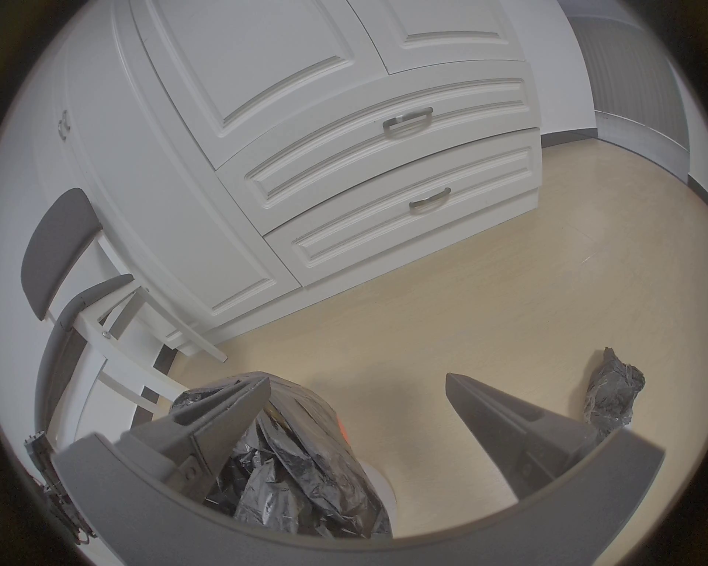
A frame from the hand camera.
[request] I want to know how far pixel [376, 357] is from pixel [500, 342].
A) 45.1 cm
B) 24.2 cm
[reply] B)
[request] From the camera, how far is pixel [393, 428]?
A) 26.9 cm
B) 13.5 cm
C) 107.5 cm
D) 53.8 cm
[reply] A)
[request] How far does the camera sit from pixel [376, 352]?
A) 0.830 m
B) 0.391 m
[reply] B)
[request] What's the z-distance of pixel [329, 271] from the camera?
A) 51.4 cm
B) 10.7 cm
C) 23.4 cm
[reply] A)
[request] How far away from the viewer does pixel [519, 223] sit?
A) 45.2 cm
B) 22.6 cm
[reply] A)
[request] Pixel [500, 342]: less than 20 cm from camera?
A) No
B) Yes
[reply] A)
